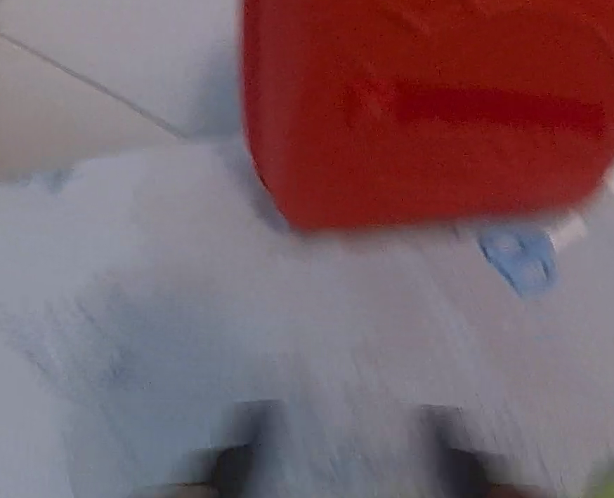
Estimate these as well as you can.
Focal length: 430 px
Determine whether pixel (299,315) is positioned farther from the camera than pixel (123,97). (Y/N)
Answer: N
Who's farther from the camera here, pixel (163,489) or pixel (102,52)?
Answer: pixel (102,52)
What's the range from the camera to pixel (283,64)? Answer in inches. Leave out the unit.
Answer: 8.8
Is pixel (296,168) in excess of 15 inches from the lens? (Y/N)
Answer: N
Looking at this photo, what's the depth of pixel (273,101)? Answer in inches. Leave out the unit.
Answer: 9.8
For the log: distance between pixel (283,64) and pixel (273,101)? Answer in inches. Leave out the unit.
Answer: 1.2
